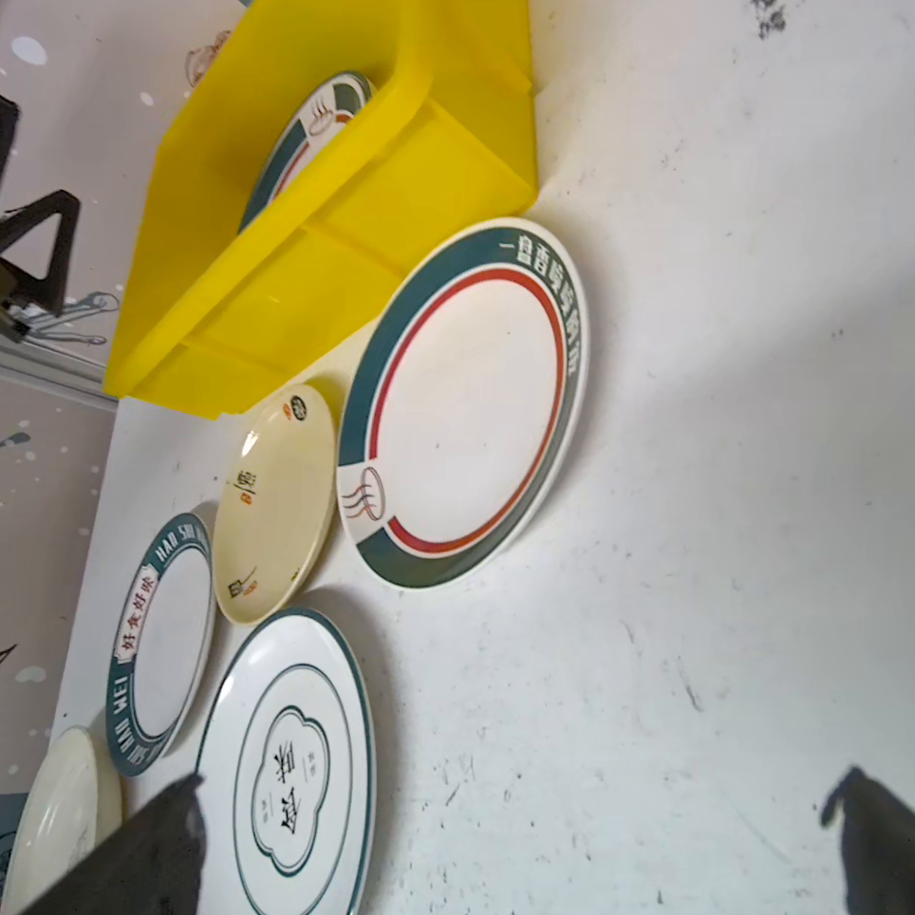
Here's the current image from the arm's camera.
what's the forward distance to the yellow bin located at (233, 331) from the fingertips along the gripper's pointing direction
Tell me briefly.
Close to 351 millimeters.
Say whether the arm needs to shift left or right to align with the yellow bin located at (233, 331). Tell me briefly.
left
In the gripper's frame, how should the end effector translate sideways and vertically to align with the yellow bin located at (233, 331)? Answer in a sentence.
Move 188 millimeters to the left and 39 millimeters down.
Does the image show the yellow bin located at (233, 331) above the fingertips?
Yes.
